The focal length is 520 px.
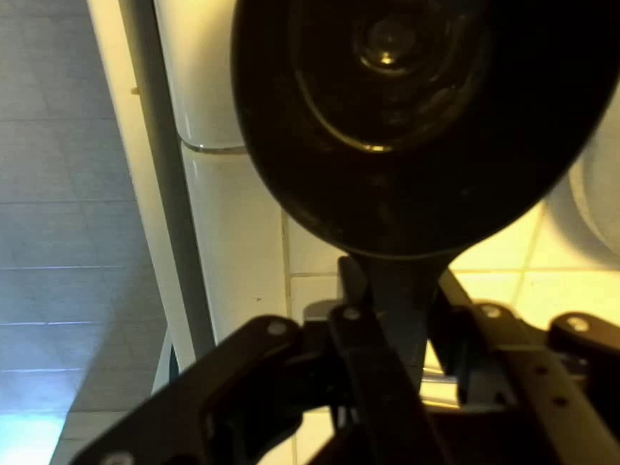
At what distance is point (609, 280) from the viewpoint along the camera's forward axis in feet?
0.822

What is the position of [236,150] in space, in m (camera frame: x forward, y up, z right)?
(0.200, 0.032, -0.028)

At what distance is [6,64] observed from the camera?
3.566 feet

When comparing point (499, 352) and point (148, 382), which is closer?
point (499, 352)

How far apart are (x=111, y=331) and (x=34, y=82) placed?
0.812 meters

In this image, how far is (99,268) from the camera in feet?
4.777

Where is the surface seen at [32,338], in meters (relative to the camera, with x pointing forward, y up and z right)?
(1.630, -0.336, -0.876)

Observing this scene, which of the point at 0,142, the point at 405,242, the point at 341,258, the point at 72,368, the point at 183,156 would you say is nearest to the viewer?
the point at 405,242

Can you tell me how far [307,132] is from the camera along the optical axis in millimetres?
160

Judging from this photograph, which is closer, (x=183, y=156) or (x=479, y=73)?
(x=479, y=73)

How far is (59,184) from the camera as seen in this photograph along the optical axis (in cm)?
127.8

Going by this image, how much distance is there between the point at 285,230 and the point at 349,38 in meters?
0.093

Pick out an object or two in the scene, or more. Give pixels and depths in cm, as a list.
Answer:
- black round utensil [411, 203]: 15.6 cm

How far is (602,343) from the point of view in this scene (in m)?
0.114

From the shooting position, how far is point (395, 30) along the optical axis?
156 mm

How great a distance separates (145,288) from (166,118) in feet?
4.415

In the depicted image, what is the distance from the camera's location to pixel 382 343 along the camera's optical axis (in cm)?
10.9

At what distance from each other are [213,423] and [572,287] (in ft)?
0.708
